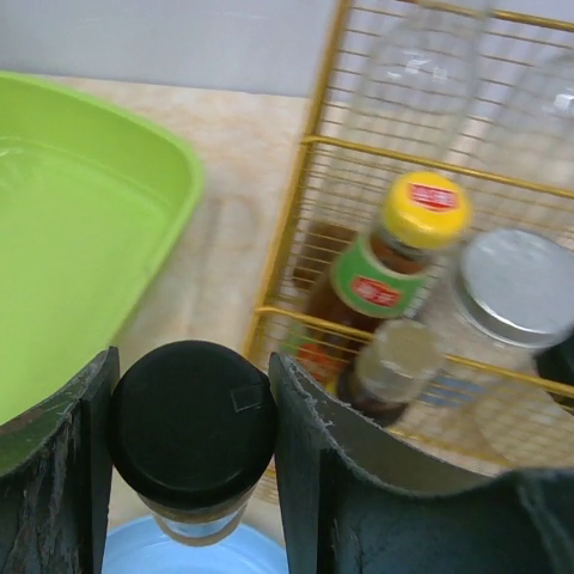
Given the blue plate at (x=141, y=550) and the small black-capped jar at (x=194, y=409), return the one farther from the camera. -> the blue plate
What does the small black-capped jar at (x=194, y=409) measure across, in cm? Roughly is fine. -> around 4 cm
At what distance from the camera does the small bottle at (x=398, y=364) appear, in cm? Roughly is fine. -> around 21 cm
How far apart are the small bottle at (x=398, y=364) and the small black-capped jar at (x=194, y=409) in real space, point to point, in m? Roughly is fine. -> around 0.12 m
